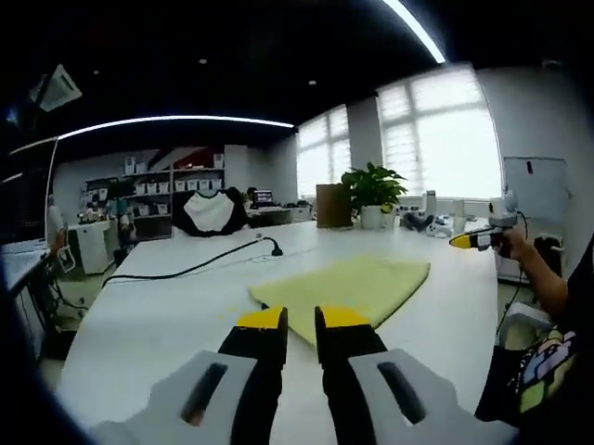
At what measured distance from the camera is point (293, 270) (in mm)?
476

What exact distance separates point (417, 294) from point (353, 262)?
8.37 inches

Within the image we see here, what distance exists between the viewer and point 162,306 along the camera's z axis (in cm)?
26.0

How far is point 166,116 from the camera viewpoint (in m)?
2.51

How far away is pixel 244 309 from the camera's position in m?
0.29

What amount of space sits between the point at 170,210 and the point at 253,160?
2.73 meters

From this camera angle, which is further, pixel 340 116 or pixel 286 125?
pixel 286 125

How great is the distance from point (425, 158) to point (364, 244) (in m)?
2.16

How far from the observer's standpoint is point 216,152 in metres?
4.76

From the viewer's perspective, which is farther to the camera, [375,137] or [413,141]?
[375,137]

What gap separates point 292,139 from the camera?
458.3 centimetres

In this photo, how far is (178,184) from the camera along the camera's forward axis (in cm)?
407.7

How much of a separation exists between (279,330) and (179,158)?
5.57 m

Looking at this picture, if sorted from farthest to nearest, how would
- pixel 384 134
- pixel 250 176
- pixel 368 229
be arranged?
pixel 250 176 > pixel 384 134 > pixel 368 229

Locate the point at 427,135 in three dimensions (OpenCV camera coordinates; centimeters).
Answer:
(162.2, -111.0, 201.4)

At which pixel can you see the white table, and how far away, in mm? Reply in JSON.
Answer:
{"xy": [148, 316], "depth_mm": 218}

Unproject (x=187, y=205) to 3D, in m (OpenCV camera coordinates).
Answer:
(-0.683, -0.087, 0.994)

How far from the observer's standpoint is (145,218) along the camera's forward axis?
144.78 inches
